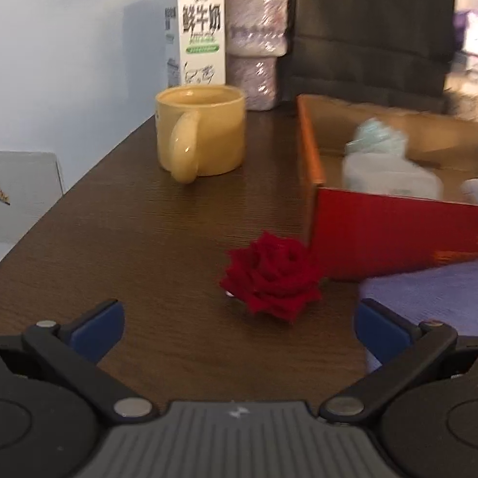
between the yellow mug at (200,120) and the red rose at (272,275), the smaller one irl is the red rose.
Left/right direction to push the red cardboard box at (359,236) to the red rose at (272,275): left.
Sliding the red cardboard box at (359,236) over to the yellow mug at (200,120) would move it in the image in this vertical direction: up.
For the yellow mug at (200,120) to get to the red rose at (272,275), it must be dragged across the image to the right.
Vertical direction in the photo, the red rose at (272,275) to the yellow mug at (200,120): up.
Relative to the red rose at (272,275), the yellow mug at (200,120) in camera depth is farther.
